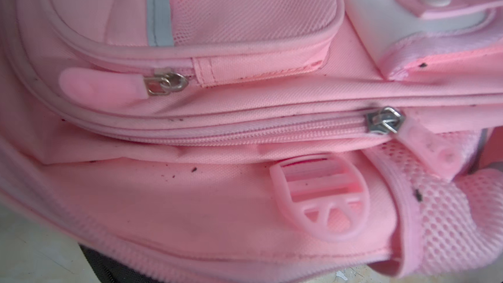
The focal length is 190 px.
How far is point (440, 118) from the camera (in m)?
0.088
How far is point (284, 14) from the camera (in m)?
0.094
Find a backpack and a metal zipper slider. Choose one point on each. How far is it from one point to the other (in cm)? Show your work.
Backpack: at (251, 143), depth ≈ 9.6 cm
Metal zipper slider: at (167, 82), depth ≈ 9.4 cm
Gap in the image plane ≈ 4.9 cm
Depth gap = 9.6 - 9.4 = 0.2 cm
Total distance = √(gap in the image plane² + depth gap²) = √(4.9² + 0.2²) = 4.9 cm
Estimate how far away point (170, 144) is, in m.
0.099
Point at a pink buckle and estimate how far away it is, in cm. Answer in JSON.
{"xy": [436, 4], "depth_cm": 9.1}
